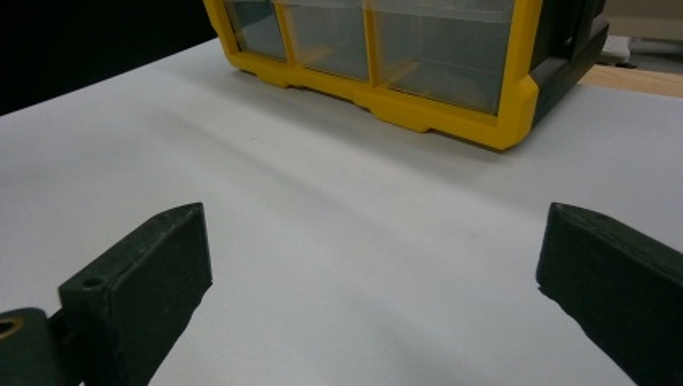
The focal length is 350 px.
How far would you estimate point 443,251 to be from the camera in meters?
0.192

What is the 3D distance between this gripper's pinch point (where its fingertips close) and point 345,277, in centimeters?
8.6

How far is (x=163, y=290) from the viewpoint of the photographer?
0.072 meters

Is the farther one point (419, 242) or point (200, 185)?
point (200, 185)

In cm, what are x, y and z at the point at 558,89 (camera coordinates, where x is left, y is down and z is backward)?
(-15.8, -7.5, -25.3)

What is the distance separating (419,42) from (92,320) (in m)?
0.260

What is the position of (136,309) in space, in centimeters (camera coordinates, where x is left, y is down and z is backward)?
(3.7, 2.1, -6.3)

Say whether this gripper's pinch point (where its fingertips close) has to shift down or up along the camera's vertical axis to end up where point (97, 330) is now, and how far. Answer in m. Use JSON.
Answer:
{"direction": "down", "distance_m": 0.016}

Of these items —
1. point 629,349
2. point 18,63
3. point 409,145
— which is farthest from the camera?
point 18,63

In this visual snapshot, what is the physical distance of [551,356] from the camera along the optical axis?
0.143m

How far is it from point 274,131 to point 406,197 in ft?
0.515

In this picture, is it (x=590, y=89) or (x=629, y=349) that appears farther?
(x=590, y=89)

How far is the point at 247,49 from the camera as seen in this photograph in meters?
0.447

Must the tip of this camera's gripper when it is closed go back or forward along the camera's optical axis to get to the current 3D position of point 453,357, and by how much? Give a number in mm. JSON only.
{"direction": "forward", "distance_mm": 36}

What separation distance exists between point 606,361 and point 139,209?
294mm

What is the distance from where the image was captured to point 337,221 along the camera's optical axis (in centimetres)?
22.3

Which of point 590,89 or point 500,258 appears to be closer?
point 500,258

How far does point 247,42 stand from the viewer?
43.7cm

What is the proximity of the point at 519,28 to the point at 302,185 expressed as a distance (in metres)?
0.168

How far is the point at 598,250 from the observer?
0.217ft

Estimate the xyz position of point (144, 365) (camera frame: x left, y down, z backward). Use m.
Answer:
(0.037, 0.033, -0.065)

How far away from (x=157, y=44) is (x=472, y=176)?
2.987ft

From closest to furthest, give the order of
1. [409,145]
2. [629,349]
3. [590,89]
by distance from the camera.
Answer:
[629,349], [409,145], [590,89]

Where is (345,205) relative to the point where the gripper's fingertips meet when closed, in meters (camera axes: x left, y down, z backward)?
(0.006, 0.002, -0.122)

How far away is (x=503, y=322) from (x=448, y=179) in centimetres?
10.6

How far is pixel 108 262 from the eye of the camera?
0.063m

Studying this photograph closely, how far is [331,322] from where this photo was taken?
170 mm
